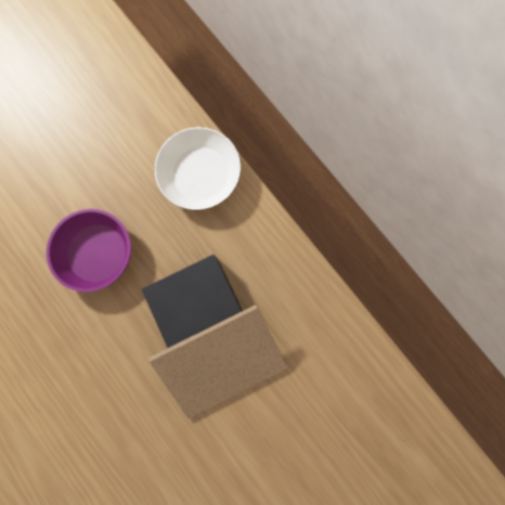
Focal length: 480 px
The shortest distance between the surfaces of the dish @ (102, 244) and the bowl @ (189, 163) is 6.7 cm.
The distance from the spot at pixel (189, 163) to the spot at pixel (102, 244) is 16.5 cm.
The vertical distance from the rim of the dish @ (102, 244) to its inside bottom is 2.8 cm.
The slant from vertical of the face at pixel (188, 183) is 90°.
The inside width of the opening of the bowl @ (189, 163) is 11.4 cm.
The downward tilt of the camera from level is 81°.
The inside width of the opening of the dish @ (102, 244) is 10.3 cm.
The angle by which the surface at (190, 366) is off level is 34°.
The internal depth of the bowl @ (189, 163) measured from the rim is 2.5 cm.
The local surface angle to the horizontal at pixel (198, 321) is 0°.
